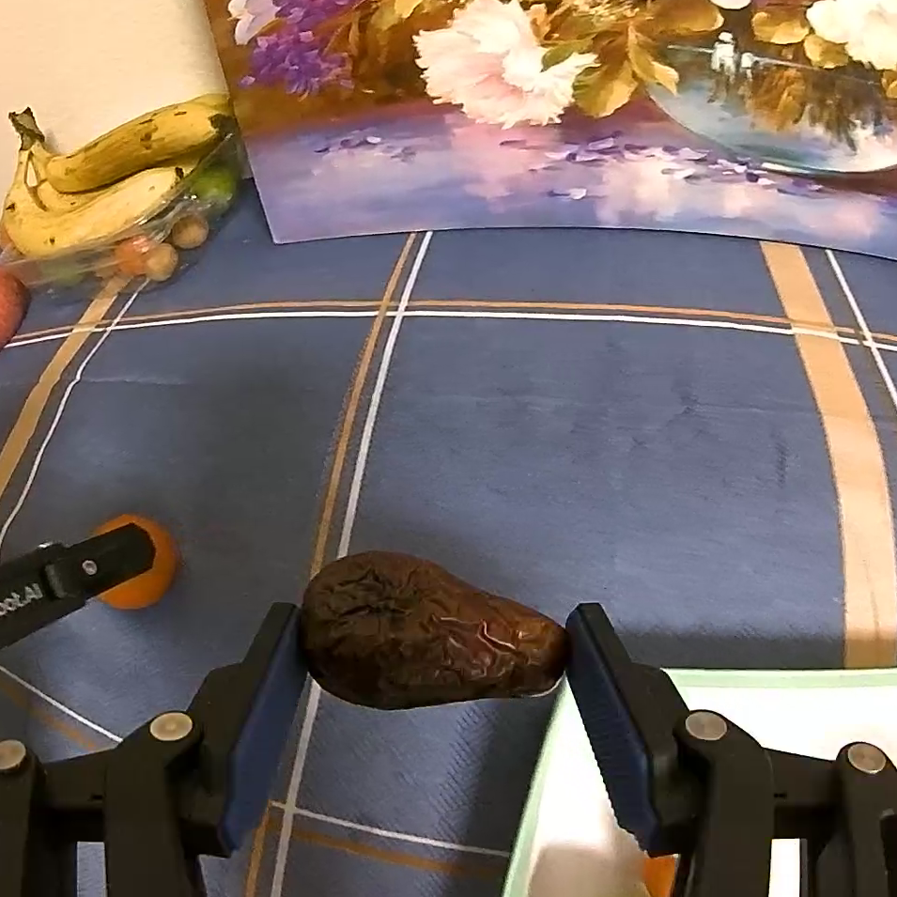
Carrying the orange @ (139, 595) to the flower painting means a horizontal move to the right in the frame.
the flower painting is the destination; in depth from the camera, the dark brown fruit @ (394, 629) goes farther
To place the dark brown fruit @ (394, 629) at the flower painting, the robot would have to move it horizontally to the right in the image.
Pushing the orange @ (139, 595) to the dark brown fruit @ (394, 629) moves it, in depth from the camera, closer
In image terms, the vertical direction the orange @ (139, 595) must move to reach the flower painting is up.
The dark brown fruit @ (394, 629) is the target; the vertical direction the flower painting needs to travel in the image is down.
